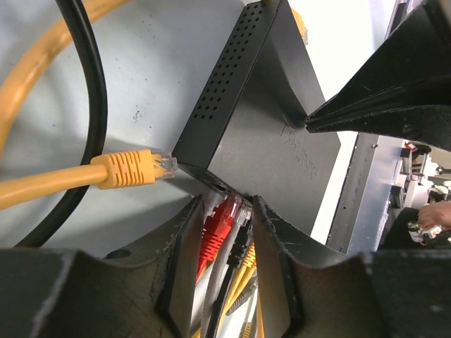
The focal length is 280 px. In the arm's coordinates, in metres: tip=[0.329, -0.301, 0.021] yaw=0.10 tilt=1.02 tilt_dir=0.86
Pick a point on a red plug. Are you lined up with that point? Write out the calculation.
Red plug: at (218, 224)
Spot straight below the gripper: (221, 202)
Error right in the picture ~ -0.004 m
Error up in the picture ~ -0.011 m
Picture right, in the arm's axes = (cos(yaw), sin(yaw)) = (cos(0.10), sin(0.10)) = (0.995, 0.100)
Picture up, in the arm's axes = (-sin(yaw), cos(yaw)) = (-0.100, 0.995)
Move = error right * picture right + error up * picture up = -0.004 * (0.995, 0.100) + (-0.011) * (-0.100, 0.995) = (-0.003, -0.011) m
Goal = tip + move = (0.329, -0.301) + (-0.003, -0.011) = (0.326, -0.312) m
Distance to move = sqrt((-0.003)**2 + (-0.011)**2) = 0.011 m
Lined up (within 0.02 m)? 0.011 < 0.02, so yes
